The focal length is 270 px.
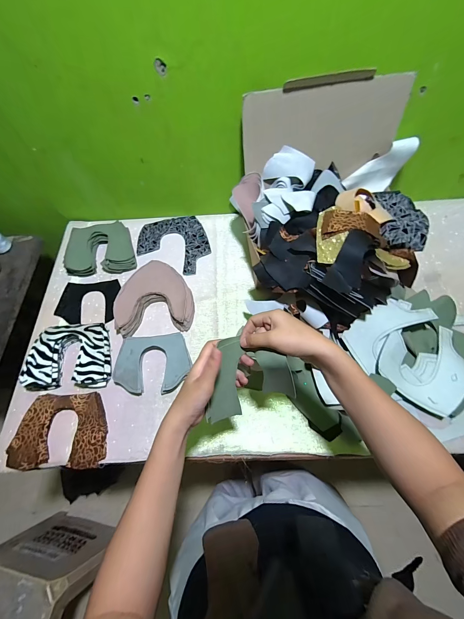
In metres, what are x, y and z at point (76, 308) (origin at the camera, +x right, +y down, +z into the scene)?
(-0.371, -0.002, 0.647)

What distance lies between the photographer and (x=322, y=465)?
1.067 m

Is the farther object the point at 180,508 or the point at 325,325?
the point at 180,508

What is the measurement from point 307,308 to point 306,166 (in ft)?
1.004

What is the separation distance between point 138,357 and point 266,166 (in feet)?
1.605

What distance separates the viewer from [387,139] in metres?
0.557

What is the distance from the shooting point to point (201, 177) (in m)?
0.666

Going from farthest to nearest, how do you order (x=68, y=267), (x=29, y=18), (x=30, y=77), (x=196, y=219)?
(x=196, y=219) > (x=68, y=267) > (x=30, y=77) > (x=29, y=18)

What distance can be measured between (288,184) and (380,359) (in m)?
0.410

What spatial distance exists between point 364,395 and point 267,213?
393mm

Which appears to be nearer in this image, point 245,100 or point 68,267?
point 245,100

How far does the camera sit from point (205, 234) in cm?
72.5

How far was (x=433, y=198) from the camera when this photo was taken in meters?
0.729

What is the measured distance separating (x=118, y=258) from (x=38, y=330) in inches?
9.57

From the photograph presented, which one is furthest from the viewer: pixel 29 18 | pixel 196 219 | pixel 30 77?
pixel 196 219

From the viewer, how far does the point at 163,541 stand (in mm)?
305

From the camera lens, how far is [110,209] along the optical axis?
0.751 meters

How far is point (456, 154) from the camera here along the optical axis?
0.636 m

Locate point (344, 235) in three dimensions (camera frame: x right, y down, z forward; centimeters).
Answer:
(20.5, -13.5, 49.6)

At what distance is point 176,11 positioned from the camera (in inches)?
16.21

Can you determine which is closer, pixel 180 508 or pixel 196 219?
pixel 196 219

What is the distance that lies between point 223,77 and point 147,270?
0.405m

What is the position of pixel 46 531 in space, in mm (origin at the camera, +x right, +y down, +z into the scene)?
(-602, 722, 882)
